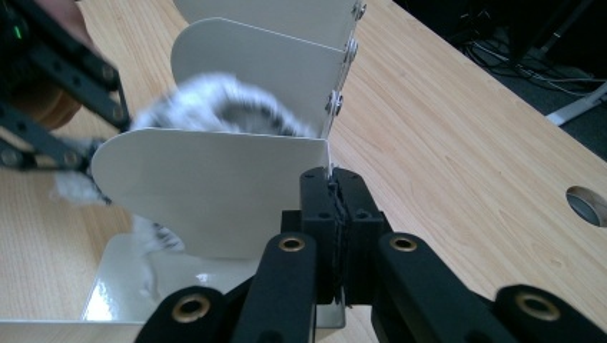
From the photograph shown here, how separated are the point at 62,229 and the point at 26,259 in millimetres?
28

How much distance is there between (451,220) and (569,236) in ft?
0.395

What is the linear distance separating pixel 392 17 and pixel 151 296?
0.501 metres

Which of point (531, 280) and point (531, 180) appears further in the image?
point (531, 180)

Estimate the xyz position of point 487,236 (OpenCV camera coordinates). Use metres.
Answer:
(0.171, 0.061, 0.287)

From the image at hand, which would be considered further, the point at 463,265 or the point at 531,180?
the point at 531,180

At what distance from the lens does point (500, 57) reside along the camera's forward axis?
168.0cm

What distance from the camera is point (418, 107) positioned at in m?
0.378

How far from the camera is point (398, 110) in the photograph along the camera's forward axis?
0.369m

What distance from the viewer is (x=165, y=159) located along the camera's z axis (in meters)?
0.121

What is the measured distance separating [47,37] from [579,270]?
0.426m

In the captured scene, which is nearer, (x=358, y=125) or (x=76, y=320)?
(x=76, y=320)

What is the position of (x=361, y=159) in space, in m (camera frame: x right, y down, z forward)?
(0.060, -0.012, 0.320)

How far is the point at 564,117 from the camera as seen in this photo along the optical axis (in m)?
1.457

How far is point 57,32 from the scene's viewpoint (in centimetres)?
15.0

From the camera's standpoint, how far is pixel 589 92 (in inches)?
63.73

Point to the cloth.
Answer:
[222,107]

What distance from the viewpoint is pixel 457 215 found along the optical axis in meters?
0.296
